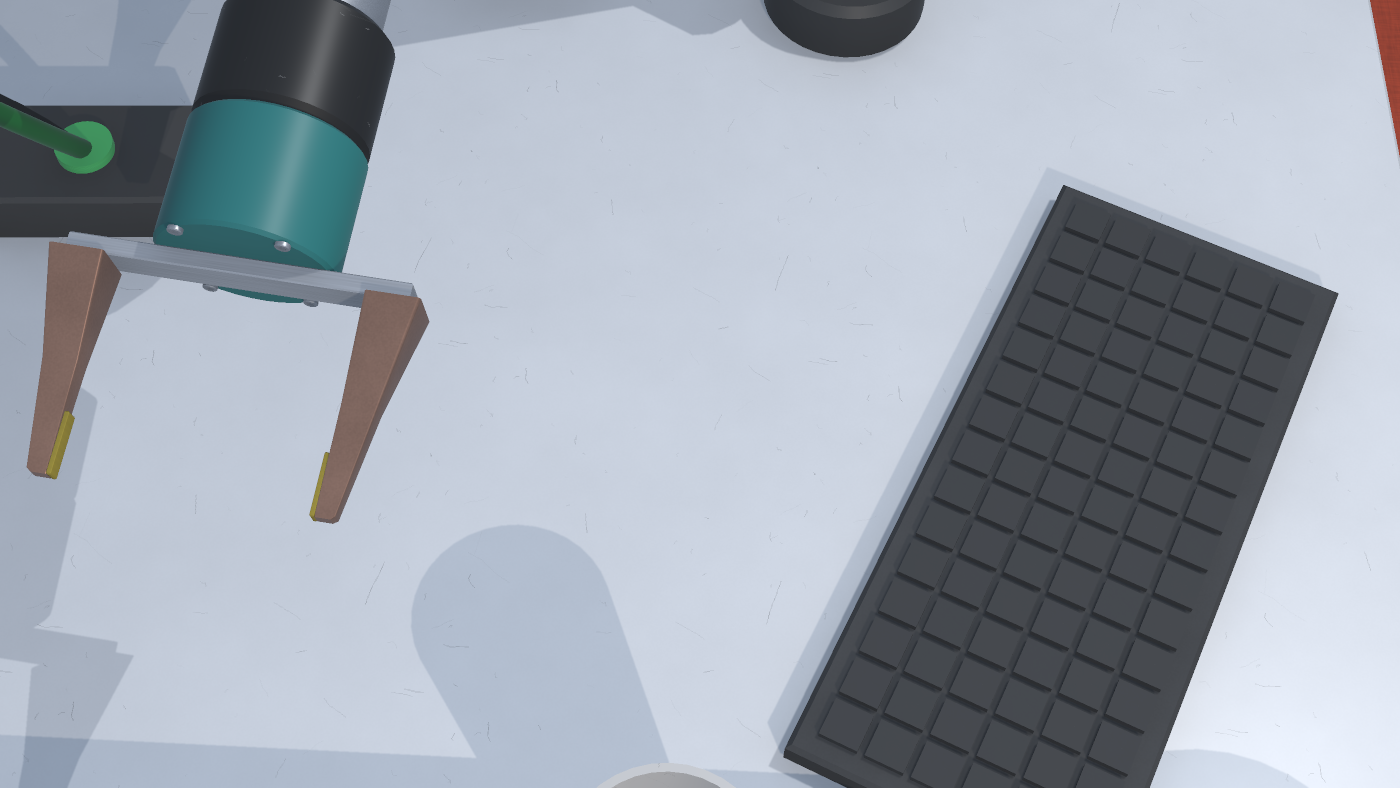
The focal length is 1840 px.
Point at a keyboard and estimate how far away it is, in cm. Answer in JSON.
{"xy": [1071, 518], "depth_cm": 74.9}
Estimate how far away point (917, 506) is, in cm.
75.3
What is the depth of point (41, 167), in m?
0.812
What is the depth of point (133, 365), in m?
0.795
